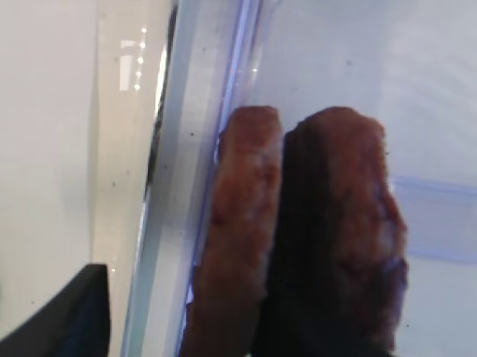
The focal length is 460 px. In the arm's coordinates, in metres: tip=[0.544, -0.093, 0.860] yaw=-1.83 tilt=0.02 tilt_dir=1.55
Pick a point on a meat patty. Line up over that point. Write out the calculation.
Meat patty: at (229, 280)
Where the gripper would land: (179, 293)
Gap right in the picture ~ 0.012 m
Gap up in the picture ~ 0.014 m
Picture right, in the arm's axes = (cos(yaw), sin(yaw)) = (cos(-1.83), sin(-1.83)) = (-0.256, -0.967)
Picture up, in the arm's axes = (-sin(yaw), cos(yaw)) = (0.967, -0.256)
Move = gap right * picture right + gap up * picture up = 0.012 * (-0.256, -0.967) + 0.014 * (0.967, -0.256) = (0.010, -0.015) m
Goal = tip + move = (0.544, -0.093) + (0.010, -0.015) = (0.554, -0.108) m
Distance to move = sqrt(0.010**2 + (-0.015)**2) = 0.018 m
Already lined up (within 0.02 m)? 0.018 < 0.02, so yes
